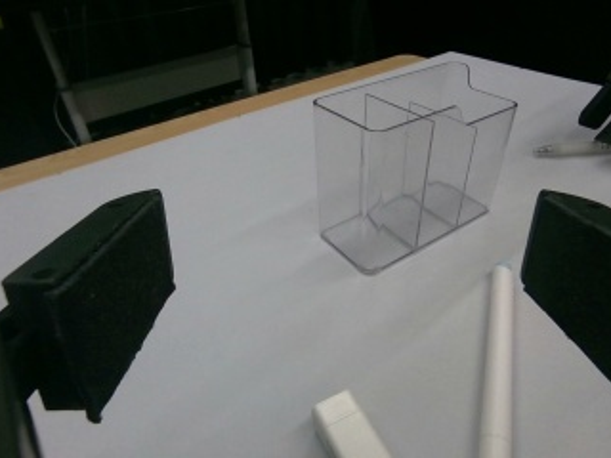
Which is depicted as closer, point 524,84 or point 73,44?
point 524,84

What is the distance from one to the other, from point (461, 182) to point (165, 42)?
2.119 m

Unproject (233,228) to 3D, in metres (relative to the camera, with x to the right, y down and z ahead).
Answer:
(-0.055, -0.001, 0.325)

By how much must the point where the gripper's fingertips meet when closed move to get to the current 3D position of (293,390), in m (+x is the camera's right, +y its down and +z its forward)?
(-0.020, 0.080, 0.100)

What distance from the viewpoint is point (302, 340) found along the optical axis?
236 mm

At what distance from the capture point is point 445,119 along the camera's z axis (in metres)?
0.233

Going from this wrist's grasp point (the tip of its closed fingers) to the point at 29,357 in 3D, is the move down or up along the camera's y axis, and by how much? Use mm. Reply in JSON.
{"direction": "down", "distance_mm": 17}

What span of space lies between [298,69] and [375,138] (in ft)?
9.013

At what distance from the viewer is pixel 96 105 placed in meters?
1.658

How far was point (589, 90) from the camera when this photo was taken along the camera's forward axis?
516 mm

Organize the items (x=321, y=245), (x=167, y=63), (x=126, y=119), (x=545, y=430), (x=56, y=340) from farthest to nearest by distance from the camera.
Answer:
(x=126, y=119), (x=167, y=63), (x=321, y=245), (x=545, y=430), (x=56, y=340)

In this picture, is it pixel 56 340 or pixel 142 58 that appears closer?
pixel 56 340

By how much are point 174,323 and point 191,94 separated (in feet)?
6.563

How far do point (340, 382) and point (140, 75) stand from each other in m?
1.801

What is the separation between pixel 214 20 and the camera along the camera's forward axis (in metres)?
2.118

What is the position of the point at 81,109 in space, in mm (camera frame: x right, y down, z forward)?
(-870, -464, 1631)

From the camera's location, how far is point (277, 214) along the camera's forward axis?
33.7cm

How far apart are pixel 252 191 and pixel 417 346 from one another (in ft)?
0.658

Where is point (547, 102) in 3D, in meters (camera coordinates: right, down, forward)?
(0.296, -0.156, 0.496)

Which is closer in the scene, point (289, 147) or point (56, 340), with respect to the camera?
point (56, 340)

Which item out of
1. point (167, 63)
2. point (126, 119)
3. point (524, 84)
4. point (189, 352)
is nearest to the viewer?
point (189, 352)

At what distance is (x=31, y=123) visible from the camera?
163.1cm

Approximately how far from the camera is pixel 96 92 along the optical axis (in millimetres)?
1634

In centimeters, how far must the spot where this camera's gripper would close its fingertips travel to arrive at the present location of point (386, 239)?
15.8

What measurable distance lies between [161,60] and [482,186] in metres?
2.119

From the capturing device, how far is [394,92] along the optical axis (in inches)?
11.16

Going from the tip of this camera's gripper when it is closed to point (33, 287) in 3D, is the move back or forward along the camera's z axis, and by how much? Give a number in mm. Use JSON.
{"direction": "back", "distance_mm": 51}
